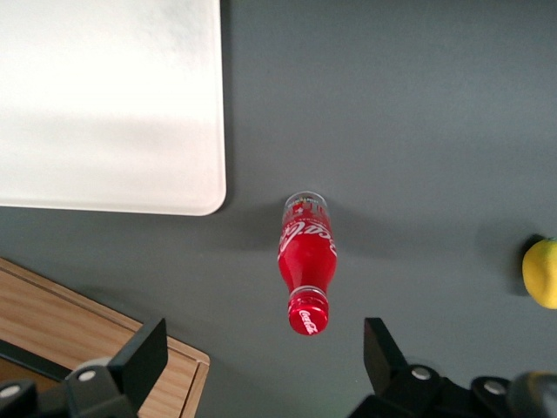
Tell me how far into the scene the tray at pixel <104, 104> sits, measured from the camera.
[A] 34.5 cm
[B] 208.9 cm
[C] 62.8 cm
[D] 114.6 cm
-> A
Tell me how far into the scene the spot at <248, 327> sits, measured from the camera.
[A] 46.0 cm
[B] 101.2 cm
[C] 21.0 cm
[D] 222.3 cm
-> A
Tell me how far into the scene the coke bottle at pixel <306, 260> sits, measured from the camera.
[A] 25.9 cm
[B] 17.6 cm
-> A
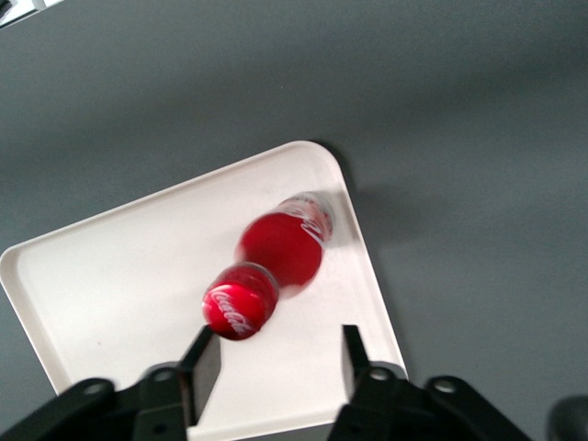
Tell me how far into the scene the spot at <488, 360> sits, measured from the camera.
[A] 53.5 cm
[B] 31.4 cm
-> B
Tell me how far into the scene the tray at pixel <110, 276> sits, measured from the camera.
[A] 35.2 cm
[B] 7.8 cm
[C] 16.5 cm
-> A
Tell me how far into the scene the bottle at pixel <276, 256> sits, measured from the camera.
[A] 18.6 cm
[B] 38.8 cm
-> A
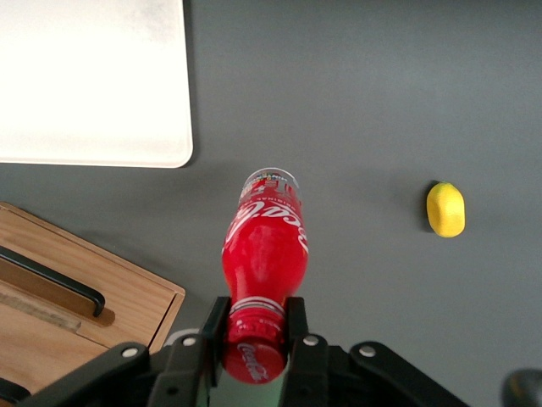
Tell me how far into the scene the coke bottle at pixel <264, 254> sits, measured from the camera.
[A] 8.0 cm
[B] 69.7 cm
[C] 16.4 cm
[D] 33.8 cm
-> C
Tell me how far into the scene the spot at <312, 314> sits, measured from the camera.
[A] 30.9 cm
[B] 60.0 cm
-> B
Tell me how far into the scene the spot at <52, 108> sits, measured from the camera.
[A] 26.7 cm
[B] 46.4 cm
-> B
